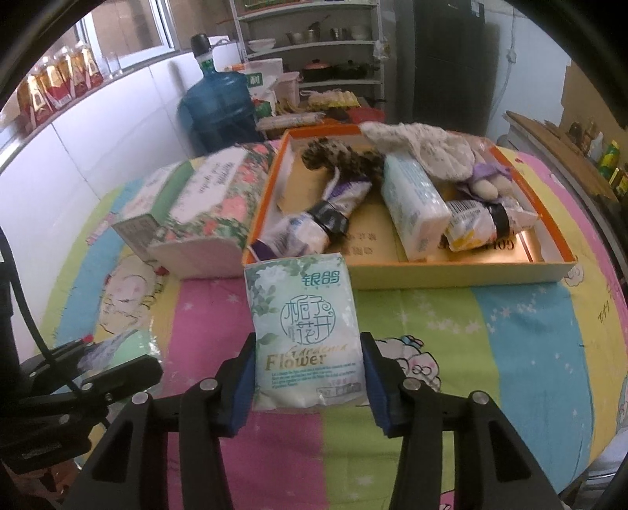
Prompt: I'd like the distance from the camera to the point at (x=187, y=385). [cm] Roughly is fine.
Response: Maybe 15 cm.

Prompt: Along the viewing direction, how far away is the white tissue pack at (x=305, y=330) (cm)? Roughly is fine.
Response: Looks like 11 cm.

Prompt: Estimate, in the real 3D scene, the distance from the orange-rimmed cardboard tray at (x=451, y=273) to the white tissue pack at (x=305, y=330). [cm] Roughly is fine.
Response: 11 cm

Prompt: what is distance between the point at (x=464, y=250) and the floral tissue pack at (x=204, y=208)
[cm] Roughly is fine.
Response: ~21 cm

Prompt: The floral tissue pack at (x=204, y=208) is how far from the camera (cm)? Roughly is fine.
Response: Maybe 17 cm.

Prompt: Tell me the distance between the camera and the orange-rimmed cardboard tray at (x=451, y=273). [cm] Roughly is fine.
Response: Its depth is about 15 cm.

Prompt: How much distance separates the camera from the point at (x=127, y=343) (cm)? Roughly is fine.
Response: It's about 12 cm away.

